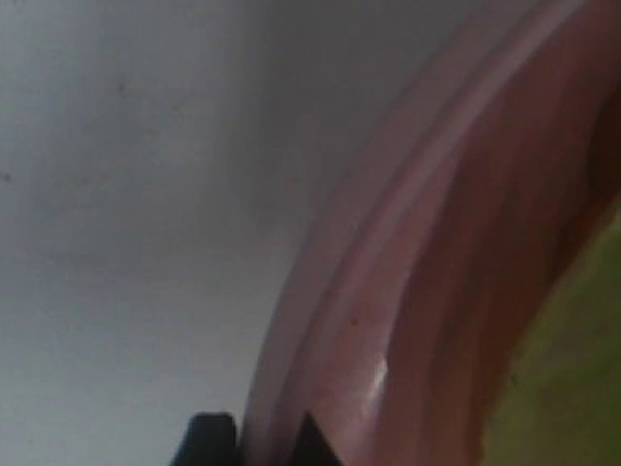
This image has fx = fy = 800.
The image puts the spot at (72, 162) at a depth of 16.9 cm.
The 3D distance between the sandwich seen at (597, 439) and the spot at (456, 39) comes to 10.5 cm.
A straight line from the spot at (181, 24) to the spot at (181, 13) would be 0.2 cm long.
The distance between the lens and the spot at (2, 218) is 16.8 cm.
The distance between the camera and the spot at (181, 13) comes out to 16.8 cm.
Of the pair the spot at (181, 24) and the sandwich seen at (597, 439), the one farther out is the spot at (181, 24).
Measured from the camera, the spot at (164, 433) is 19.5 cm away.
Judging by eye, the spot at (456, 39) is 19.0 cm from the camera.
